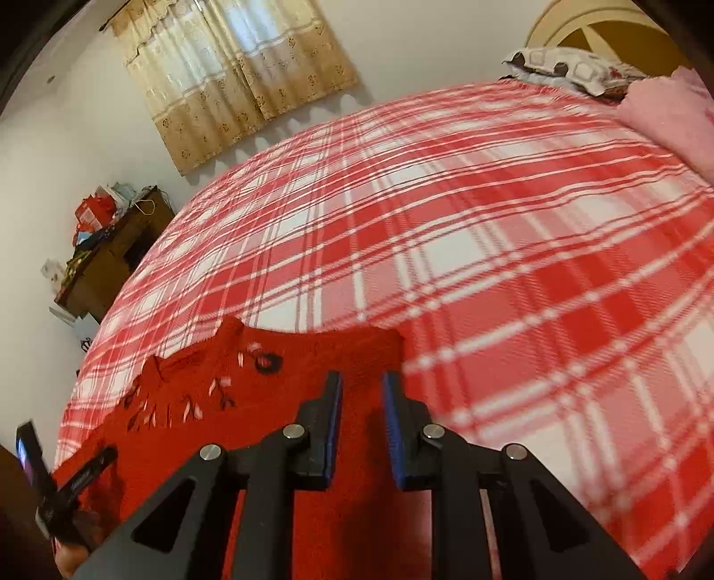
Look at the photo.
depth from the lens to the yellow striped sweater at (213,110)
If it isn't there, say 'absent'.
absent

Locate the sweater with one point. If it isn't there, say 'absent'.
(286,401)

